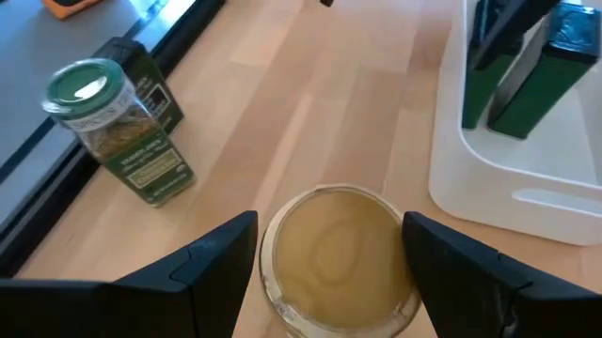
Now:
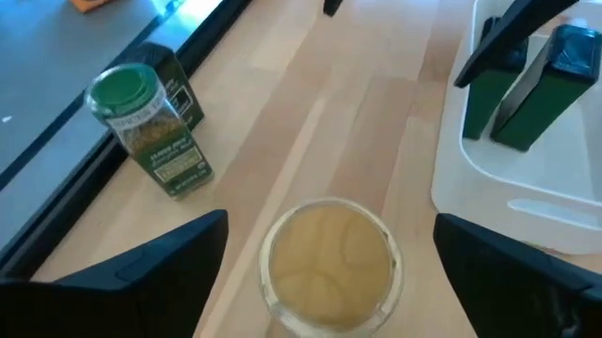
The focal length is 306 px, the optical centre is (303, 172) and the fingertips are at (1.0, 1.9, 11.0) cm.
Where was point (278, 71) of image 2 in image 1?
[262, 66]
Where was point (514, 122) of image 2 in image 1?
[511, 108]
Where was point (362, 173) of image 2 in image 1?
[355, 169]
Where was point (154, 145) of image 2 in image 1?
[125, 148]
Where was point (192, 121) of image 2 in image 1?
[170, 122]
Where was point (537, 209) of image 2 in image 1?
[542, 199]
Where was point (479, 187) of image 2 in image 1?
[481, 177]
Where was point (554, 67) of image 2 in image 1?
[554, 46]
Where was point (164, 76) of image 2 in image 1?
[134, 73]
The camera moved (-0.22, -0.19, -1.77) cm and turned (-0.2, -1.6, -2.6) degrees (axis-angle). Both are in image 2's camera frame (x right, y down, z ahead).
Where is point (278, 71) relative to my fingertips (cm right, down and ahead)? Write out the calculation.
In image 1: (262, 66)
Lens distortion: small
With the camera's turn undone = (262, 66) rotated by (0.2, 1.6, 2.6) degrees = (275, 64)
Shift in y = 64 − 71 = -7 px, too small to triangulate
Depth ≈ 34.0 cm
Right of the camera = (x − centre x) × depth ÷ focal length = (278 − 303) × 34.0 ÷ 306 = -2.8 cm
Down from the camera = (y − centre y) × depth ÷ focal length = (71 − 172) × 34.0 ÷ 306 = -11.2 cm
From the fingertips = (right, down, depth) − fingertips = (-2.8, -11.2, 34.0) − (1.0, 1.9, 11.0) = (-3.8, -13.1, 23.0) cm
Between the fingers? no
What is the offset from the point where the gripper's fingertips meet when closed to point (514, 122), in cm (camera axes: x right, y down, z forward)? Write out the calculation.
In image 1: (511, 108)
Lens distortion: small
With the camera's turn undone = (511, 108) rotated by (0.2, 1.6, 2.6) degrees = (527, 115)
Shift in x = 527 − 514 = 13 px
Pixels from centre = 527 − 303 = 224 px
Depth = (focal length × move right − pixels from centre × move ahead) ÷ shift = (306 × (-0.22) − 224 × (-1.77)) ÷ 13 = (-67.32 − (-396.48)) ÷ 13 = 329.16 ÷ 13 = 25.3 cm
Right of the camera ≈ 17.6 cm
Down from the camera ≈ -4.2 cm
From the fingertips = (right, down, depth) − fingertips = (17.6, -4.2, 25.3) − (1.0, 1.9, 11.0) = (16.6, -6.1, 14.3) cm
Between the fingers? no
